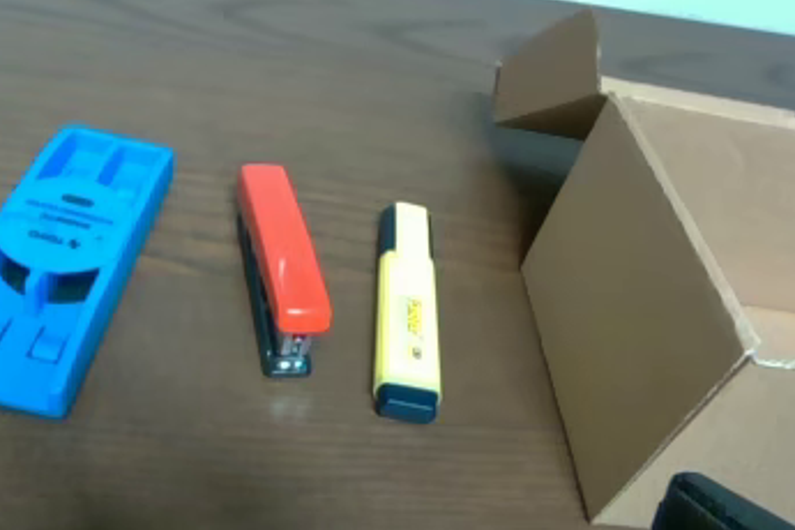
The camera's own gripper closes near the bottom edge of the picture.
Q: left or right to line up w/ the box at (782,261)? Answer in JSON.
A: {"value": "right"}
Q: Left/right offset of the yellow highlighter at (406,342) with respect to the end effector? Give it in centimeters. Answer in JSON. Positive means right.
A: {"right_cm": 4.1}
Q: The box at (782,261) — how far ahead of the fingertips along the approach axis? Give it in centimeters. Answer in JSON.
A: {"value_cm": 22.9}
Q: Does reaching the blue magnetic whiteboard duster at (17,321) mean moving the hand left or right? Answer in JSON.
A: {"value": "left"}
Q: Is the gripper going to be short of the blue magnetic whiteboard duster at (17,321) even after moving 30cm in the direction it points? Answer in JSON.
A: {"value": false}
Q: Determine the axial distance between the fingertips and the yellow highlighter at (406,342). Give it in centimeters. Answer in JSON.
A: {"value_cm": 17.9}
